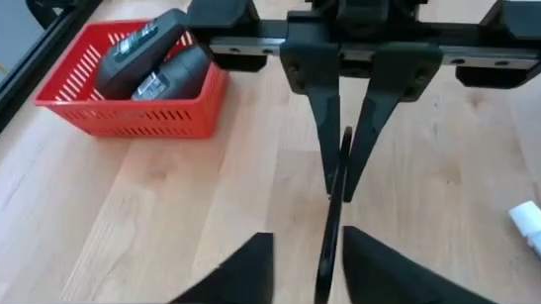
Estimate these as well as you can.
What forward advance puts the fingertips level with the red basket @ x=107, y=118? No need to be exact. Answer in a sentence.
The approach-axis offset between the TCP and the red basket is 178 millimetres.
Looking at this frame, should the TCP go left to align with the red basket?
Yes
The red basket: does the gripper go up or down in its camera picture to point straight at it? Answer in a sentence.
From the wrist cam's viewpoint, getting the tool on the red basket means going up.
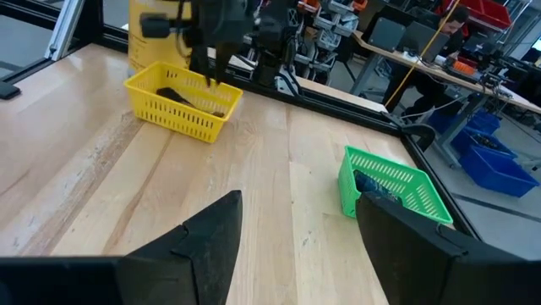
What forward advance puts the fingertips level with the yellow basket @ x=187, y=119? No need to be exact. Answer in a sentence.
The approach-axis offset between the TCP and the yellow basket is 295 millimetres.
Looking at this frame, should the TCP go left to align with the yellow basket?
Yes
